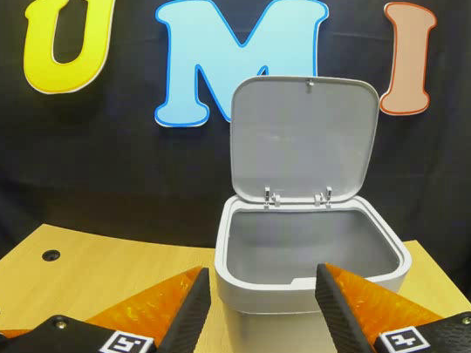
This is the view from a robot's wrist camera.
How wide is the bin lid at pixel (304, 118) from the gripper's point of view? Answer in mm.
188

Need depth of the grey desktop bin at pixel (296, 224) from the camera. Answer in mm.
400

